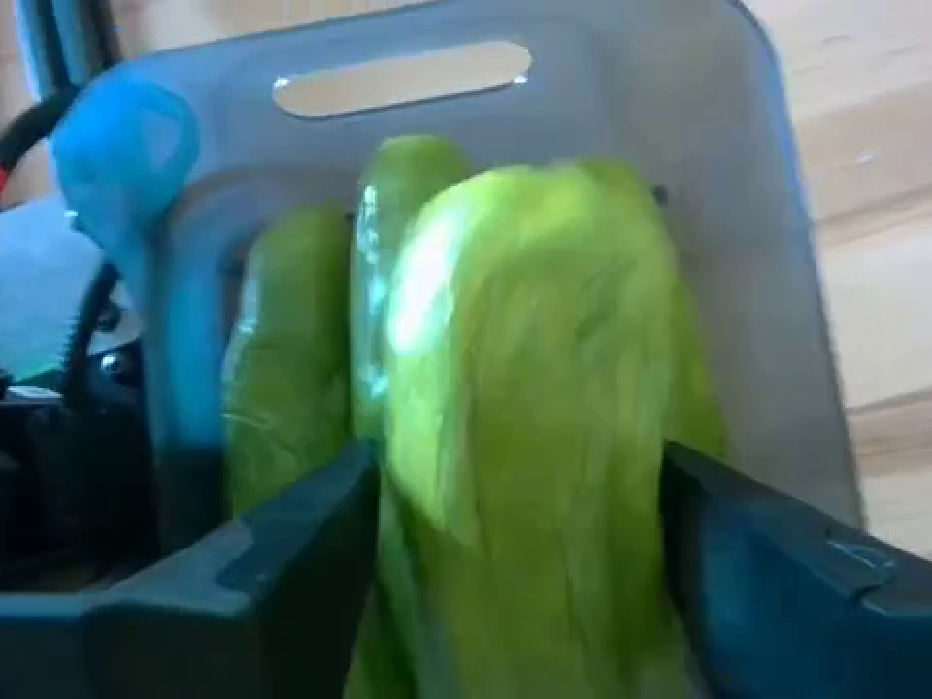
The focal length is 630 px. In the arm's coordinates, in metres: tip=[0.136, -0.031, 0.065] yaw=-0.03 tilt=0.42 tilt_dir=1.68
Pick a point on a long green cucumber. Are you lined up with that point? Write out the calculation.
Long green cucumber: pixel (529, 350)
Going straight down, the gripper lands at: (513, 466)
Error right in the picture ≈ 0.001 m
Error up in the picture ≈ 0.019 m
Picture right, in the arm's axes = (cos(yaw), sin(yaw)) = (cos(-0.03), sin(-0.03)) = (1.000, -0.030)
Picture up, in the arm's axes = (-sin(yaw), cos(yaw)) = (0.030, 1.000)
Move = error right × picture right + error up × picture up = 0.001 × (1.000, -0.030) + 0.019 × (0.030, 1.000) = (0.002, 0.019) m
Goal = tip + move = (0.136, -0.031) + (0.002, 0.019) = (0.138, -0.012) m
Distance to move = √(0.002² + 0.019²) = 0.019 m
Lined up (within 0.02 m)? 0.019 < 0.02, so yes
